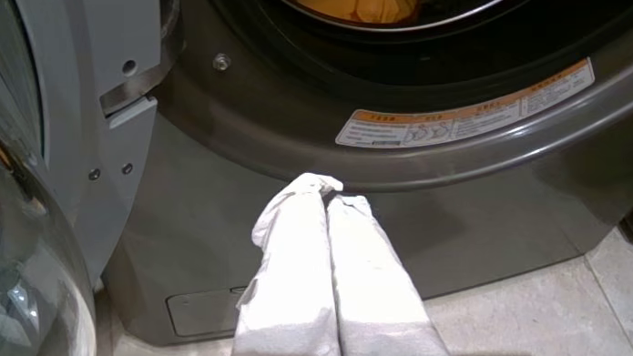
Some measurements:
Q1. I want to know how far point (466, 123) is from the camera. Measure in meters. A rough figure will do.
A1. 0.57 meters

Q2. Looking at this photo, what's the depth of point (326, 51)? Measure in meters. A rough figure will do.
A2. 0.50 meters

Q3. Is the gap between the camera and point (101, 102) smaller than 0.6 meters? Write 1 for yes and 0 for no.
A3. 1

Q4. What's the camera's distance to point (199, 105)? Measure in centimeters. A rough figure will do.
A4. 44 centimeters

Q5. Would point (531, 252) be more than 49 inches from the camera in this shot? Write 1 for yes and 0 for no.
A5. 0

